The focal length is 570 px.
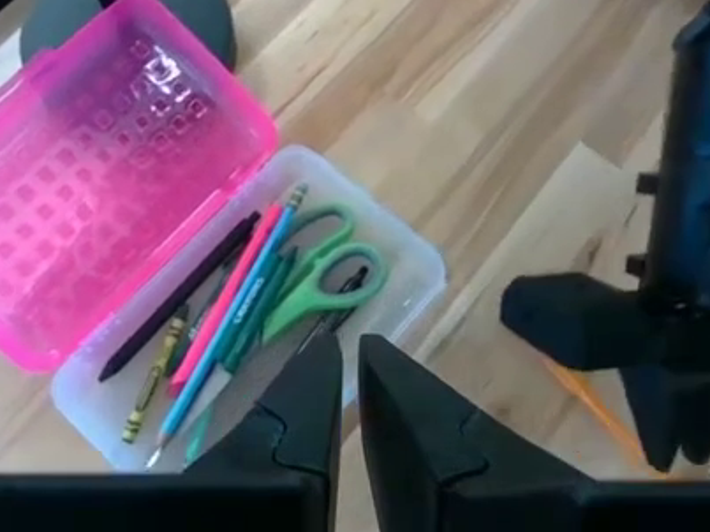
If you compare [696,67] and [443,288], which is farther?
[443,288]

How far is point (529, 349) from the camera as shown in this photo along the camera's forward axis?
37.2cm

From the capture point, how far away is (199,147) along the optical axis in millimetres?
382

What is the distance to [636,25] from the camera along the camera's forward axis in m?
0.452

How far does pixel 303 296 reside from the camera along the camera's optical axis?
1.150 ft

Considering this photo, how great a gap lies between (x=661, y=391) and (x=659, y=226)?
0.079 metres

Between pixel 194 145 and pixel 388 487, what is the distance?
13.32 inches

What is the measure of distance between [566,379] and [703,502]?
1.160 ft

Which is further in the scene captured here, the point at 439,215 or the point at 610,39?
the point at 610,39

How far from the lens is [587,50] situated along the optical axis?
442mm

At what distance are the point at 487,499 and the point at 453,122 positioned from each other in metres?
0.389

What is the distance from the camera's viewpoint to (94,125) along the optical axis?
14.09 inches

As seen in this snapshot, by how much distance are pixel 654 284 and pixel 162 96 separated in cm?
30.9

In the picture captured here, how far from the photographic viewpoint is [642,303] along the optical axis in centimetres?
25.0

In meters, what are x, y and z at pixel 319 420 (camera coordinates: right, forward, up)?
(-0.005, 0.071, -0.019)

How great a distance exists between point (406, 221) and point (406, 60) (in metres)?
0.128

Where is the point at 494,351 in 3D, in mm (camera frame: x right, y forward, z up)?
(87, 370, -54)

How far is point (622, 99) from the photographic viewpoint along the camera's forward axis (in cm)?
43.1

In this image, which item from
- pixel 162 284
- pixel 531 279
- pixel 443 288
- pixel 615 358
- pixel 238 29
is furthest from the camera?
pixel 238 29

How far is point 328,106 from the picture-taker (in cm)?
41.3

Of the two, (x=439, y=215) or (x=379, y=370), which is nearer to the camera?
(x=379, y=370)

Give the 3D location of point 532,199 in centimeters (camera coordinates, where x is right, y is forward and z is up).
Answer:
(12.0, 40.3, 4.5)

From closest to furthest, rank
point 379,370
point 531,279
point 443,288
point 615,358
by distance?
point 379,370, point 615,358, point 531,279, point 443,288
